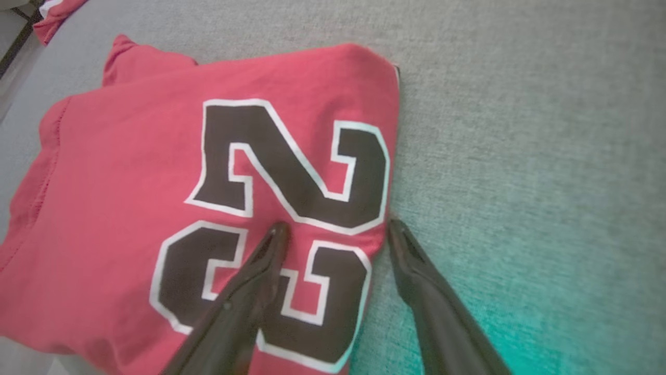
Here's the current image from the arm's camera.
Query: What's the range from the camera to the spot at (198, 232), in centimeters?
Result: 9.5
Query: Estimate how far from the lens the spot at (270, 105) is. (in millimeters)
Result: 95
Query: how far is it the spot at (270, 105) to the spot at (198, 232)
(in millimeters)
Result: 54
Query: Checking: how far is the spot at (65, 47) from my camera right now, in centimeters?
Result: 27.8
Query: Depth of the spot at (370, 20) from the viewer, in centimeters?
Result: 12.7
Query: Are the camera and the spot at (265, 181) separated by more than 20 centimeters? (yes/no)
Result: no
